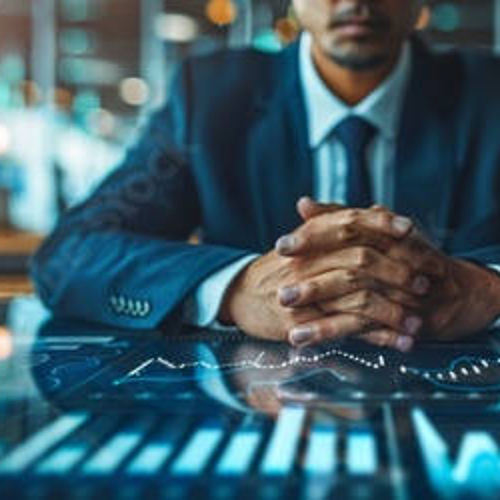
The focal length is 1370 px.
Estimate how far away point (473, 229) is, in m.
1.360
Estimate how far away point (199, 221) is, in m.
1.412
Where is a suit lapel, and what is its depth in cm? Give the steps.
Pixel: (425, 149)
Edge pixels: (419, 41), (429, 237)
Size in pixels = sqrt((429 - 419)^2 + (237 - 41)^2) = 196 px
Real size: about 19.3 cm
Depth = focal length * real size / size in pixels = 1370 * 19.3 / 196 = 134.9 cm
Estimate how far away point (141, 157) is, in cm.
138.2
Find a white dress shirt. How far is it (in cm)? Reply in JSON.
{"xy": [379, 177], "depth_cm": 131.6}
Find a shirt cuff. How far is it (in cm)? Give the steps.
Pixel: (217, 293)
Edge pixels: (197, 325), (245, 257)
Size in pixels = sqrt((245 - 197)^2 + (325 - 257)^2) = 83 px
Real size: about 6.8 cm
Depth = focal length * real size / size in pixels = 1370 * 6.8 / 83 = 112.2 cm
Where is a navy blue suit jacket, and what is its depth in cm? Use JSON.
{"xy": [439, 185], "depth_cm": 134.3}
